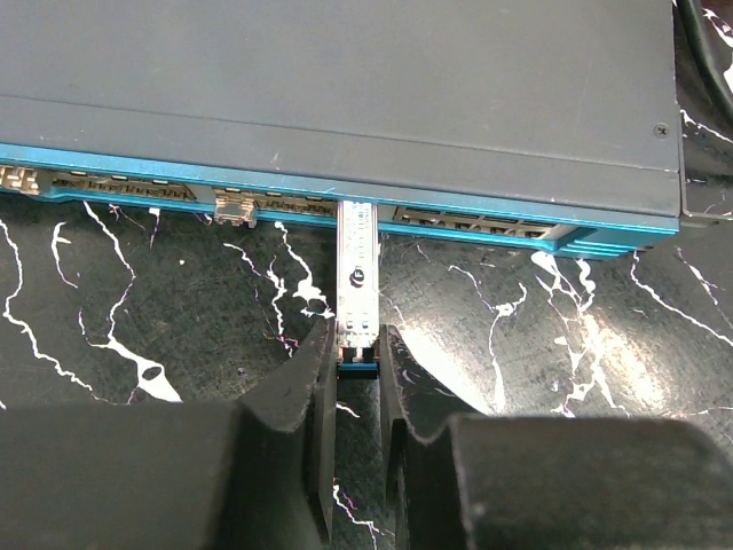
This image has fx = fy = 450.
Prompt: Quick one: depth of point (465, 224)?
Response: 166 millimetres

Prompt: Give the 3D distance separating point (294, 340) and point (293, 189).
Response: 61 millimetres

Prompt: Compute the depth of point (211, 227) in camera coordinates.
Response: 179 millimetres

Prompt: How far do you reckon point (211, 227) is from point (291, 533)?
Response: 135 millimetres

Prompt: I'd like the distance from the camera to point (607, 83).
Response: 153 millimetres

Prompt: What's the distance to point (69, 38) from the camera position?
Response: 145 millimetres

